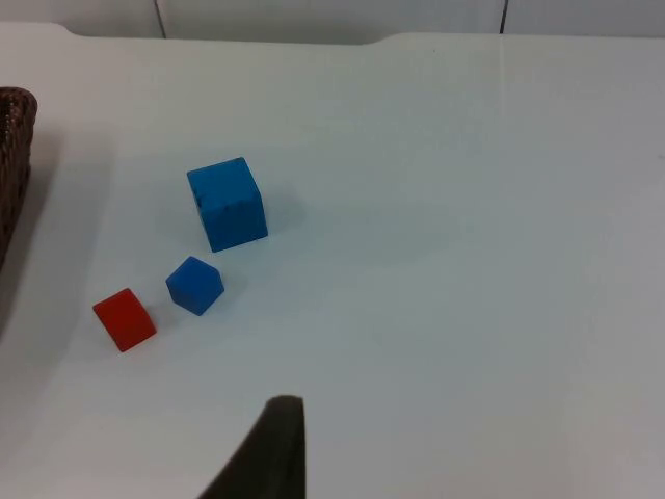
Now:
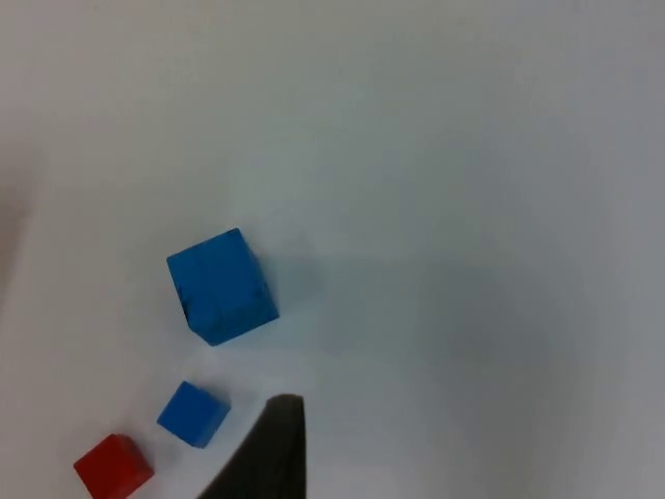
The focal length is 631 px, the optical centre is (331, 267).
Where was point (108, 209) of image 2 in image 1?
[137, 169]
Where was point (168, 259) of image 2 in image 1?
[188, 173]
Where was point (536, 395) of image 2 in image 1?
[470, 285]
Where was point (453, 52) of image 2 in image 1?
[410, 88]
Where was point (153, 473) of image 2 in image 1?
[155, 331]
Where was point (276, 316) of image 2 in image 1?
[266, 234]
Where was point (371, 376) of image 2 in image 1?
[340, 273]
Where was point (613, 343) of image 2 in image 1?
[529, 254]
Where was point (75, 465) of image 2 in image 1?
[94, 307]
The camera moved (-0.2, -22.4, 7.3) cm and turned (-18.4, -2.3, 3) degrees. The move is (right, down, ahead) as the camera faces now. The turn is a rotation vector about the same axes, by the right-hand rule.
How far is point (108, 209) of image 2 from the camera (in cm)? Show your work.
Match in image 1: (137, 169)
Lens distortion: small
Corrected for the turn = (137, 169) rotated by (18.4, 2.3, -3) degrees = (134, -44)
Disparity in y = -44 − 209 = -253 px
Pixels from centre = -44 − 267 = -311 px
Depth = (focal length × move down − pixels from centre × move ahead) / disparity = (631 × (-22.4) − (-311) × 7.3) / (-253) = (-14134.4 − (-2270.3)) / (-253) = -11864.1 / (-253) = 46.9 cm
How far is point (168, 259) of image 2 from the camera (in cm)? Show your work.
Match in image 1: (188, 173)
Lens distortion: small
Corrected for the turn = (188, 173) rotated by (18.4, 2.3, -3) degrees = (190, -43)
Disparity in y = -43 − 259 = -302 px
Pixels from centre = -43 − 267 = -310 px
Depth = (focal length × move down − pixels from centre × move ahead) / disparity = (631 × (-22.4) − (-310) × 7.3) / (-302) = (-14134.4 − (-2263)) / (-302) = -11871.4 / (-302) = 39.3 cm
